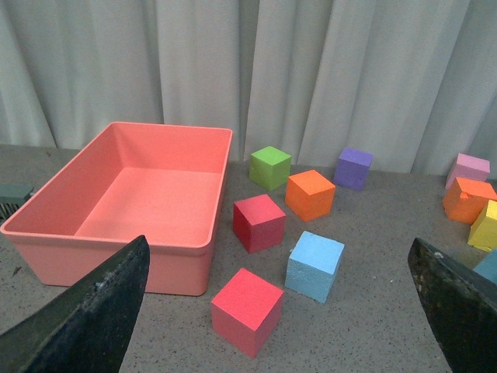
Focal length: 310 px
Input: In which direction and by how much should the end effector translate sideways to align with the light sky-blue foam cube at x=314, y=258? (Unit: cm) Return JSON. Positive means left.
Output: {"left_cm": -7.6}
Input: So how far away from us is the light sky-blue foam cube at x=314, y=258 in this picture? (Unit: cm) Return JSON.
Output: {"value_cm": 39.6}
Input: Give me the fingertip distance to the red cube at x=259, y=219. (Unit: cm) Return JSON.
Output: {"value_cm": 35.7}
